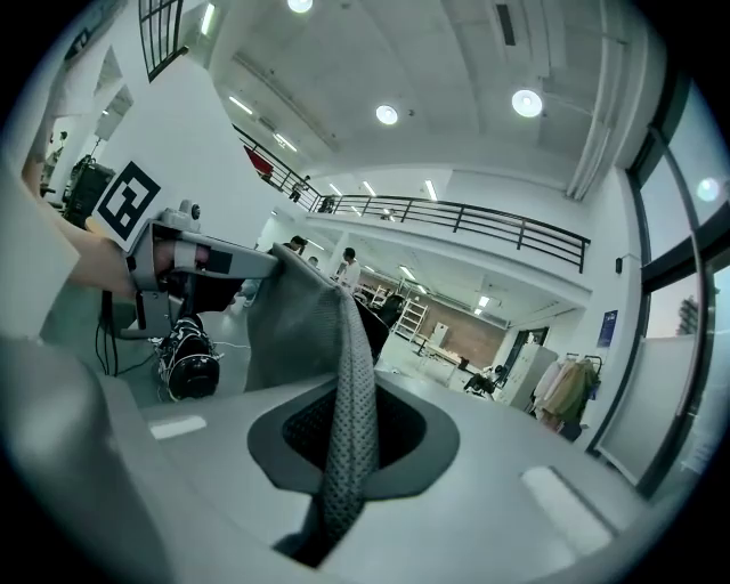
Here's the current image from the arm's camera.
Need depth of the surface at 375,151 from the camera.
439.0 cm from the camera.

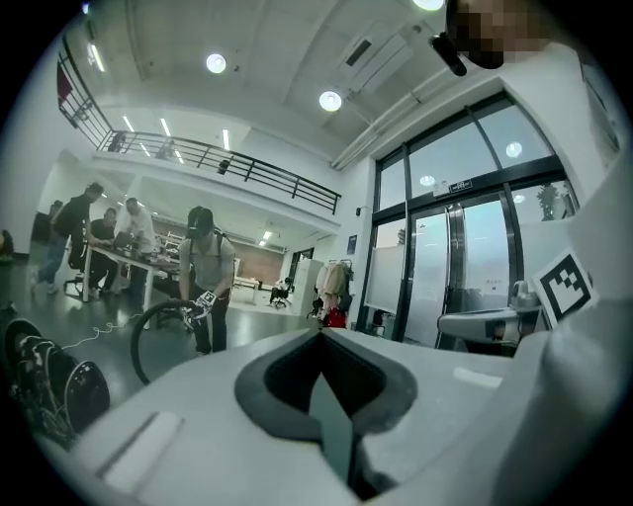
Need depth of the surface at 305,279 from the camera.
397.6 cm from the camera.

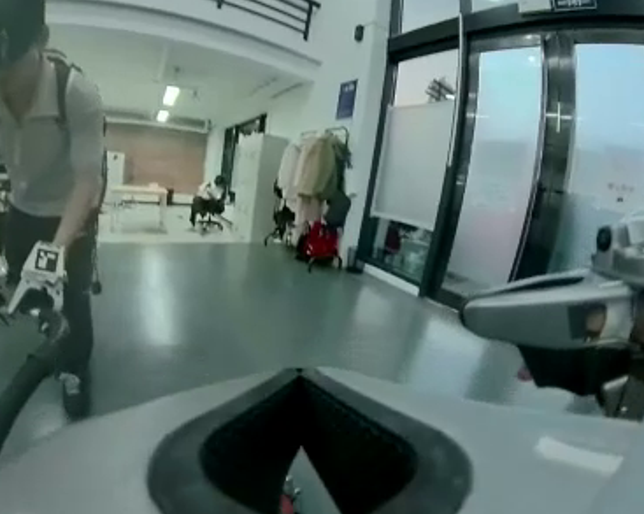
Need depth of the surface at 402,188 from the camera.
252.6 cm from the camera.

